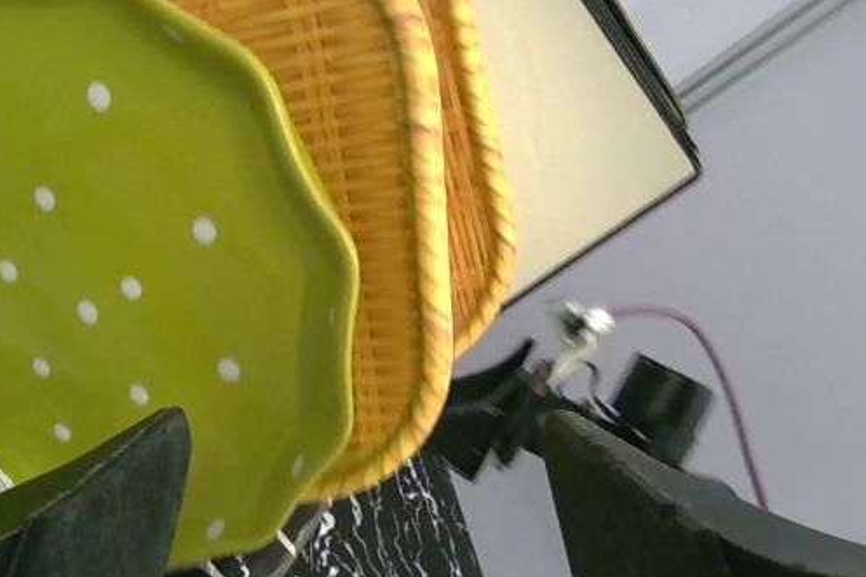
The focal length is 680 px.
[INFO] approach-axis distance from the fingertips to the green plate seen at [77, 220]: 8 cm
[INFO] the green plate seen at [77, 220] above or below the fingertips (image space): above
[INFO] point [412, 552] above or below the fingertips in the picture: below
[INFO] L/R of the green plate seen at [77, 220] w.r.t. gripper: left
